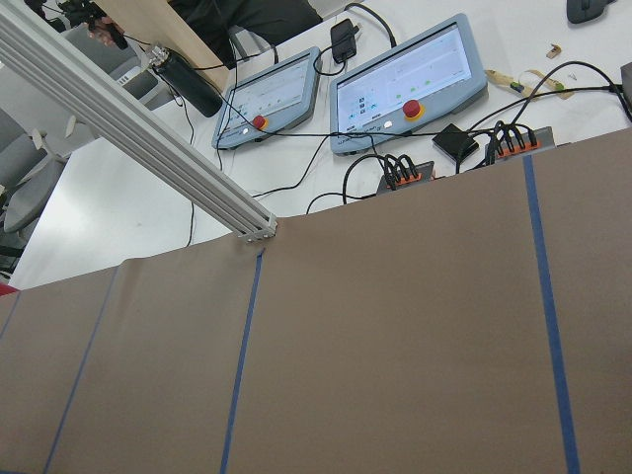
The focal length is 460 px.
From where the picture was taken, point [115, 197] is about 1362 mm away.
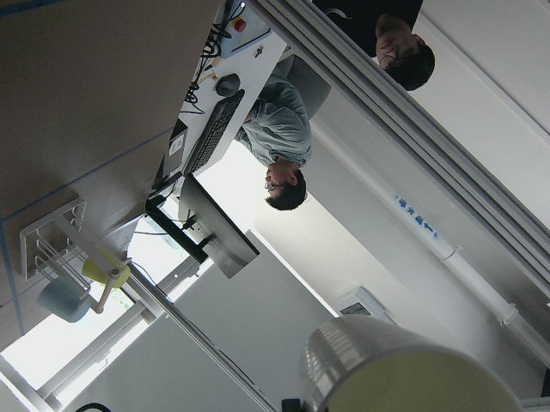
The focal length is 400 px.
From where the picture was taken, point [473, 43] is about 2174 mm away.
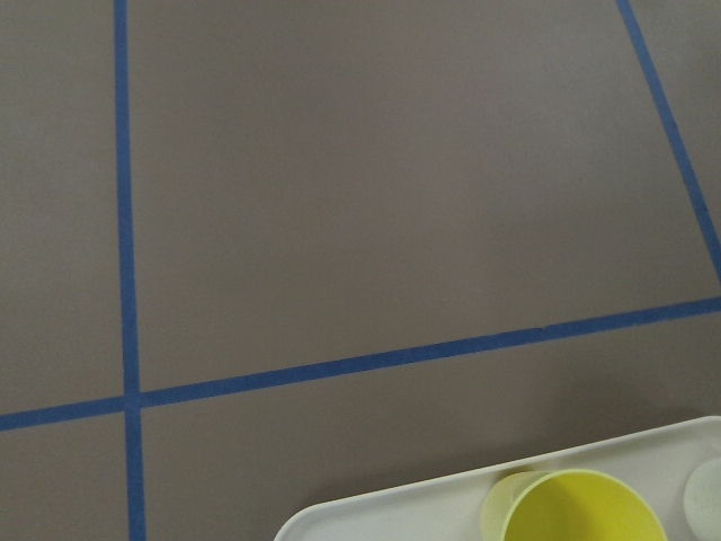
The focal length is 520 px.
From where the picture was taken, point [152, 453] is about 322 mm away.
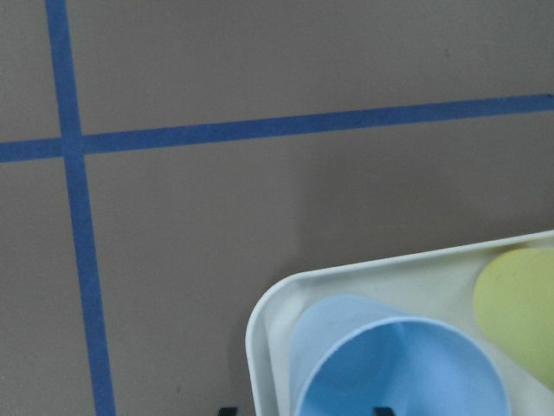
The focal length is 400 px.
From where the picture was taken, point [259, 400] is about 202 mm away.
